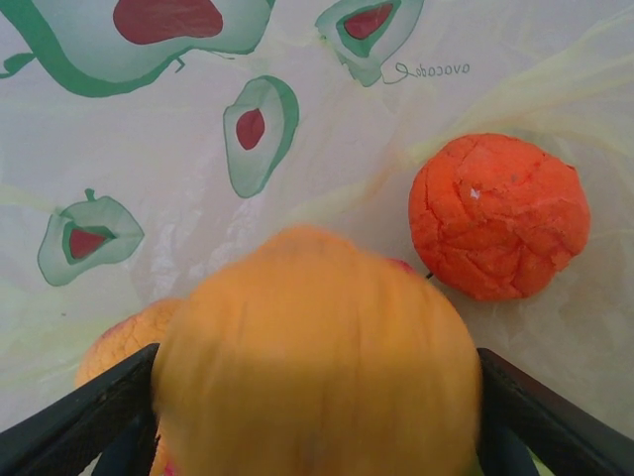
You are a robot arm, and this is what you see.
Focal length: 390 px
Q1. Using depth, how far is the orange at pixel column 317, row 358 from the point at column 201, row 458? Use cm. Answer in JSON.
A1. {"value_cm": 2.8}

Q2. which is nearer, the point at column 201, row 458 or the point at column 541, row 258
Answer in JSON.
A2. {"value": "point at column 201, row 458"}

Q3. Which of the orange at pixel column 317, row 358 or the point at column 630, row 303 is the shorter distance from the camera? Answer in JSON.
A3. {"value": "orange at pixel column 317, row 358"}

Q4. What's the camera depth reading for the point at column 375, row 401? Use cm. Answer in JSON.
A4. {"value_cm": 7.1}

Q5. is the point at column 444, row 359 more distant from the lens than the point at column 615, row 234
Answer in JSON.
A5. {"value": false}

